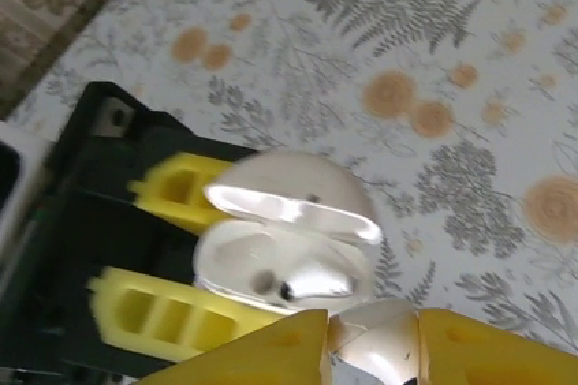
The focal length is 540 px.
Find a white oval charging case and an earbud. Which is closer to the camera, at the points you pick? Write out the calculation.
White oval charging case: at (289, 257), depth ≈ 14.1 cm
Earbud: at (373, 335), depth ≈ 9.4 cm
Depths: 9.4 < 14.1
Closer to the camera: earbud
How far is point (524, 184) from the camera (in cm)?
33.8
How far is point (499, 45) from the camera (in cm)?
38.7
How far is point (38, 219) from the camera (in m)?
0.16
